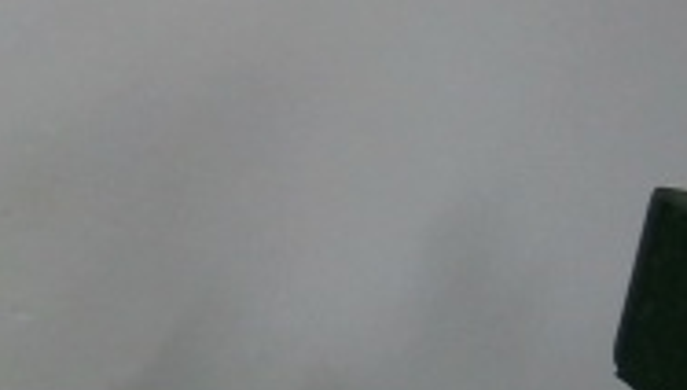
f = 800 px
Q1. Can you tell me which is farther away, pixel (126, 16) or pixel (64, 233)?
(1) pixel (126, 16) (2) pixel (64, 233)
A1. 1

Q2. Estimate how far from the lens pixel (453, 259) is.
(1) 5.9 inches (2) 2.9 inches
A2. 1

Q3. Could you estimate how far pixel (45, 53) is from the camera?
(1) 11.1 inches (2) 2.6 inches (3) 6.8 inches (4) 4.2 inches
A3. 3

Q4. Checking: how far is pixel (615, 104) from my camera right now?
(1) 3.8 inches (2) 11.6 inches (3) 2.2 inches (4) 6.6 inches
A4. 4

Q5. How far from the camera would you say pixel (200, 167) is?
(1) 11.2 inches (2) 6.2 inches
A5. 2

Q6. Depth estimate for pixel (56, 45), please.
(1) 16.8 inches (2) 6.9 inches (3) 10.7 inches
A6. 2

